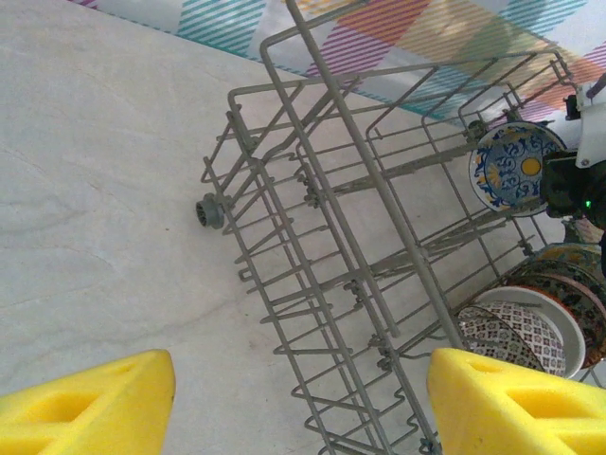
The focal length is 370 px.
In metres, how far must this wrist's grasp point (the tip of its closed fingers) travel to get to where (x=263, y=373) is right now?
0.287

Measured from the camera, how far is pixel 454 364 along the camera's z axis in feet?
0.260

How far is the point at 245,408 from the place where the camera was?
342 mm

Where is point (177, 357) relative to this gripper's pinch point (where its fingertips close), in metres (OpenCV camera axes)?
(-0.108, 0.080, 0.238)

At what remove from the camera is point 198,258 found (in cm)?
36.7

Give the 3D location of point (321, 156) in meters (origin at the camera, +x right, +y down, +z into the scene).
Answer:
(0.030, -0.091, 0.474)

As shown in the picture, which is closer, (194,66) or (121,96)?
(121,96)

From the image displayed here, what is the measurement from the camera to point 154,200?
1.205 feet

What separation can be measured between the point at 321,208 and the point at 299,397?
0.208 meters

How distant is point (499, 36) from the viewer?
1.570 feet

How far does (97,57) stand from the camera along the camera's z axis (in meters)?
0.388

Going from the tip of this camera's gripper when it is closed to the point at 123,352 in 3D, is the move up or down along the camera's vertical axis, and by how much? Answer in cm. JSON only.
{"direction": "down", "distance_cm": 7.0}

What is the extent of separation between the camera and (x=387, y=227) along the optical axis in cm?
48.5

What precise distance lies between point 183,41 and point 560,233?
623 millimetres

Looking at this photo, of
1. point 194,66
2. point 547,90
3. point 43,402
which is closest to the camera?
point 43,402

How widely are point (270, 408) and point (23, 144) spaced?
33.2 cm

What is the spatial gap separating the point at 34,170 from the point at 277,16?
0.311 m

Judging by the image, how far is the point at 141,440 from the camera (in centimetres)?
7.6

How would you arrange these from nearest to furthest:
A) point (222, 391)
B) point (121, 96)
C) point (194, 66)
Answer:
1. point (222, 391)
2. point (121, 96)
3. point (194, 66)

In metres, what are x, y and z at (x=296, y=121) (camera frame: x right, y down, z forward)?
(0.000, -0.060, 0.207)

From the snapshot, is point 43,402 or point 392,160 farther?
point 392,160

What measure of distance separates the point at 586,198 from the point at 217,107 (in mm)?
386

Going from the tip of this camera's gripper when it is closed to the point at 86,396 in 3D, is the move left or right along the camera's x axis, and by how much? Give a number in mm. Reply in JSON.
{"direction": "left", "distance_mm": 41}

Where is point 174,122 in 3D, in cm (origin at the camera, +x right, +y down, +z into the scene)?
(-13.4, -11.5, 40.3)

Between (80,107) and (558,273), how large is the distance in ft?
1.813

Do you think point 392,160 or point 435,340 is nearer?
point 435,340

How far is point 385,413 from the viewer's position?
1.296 ft
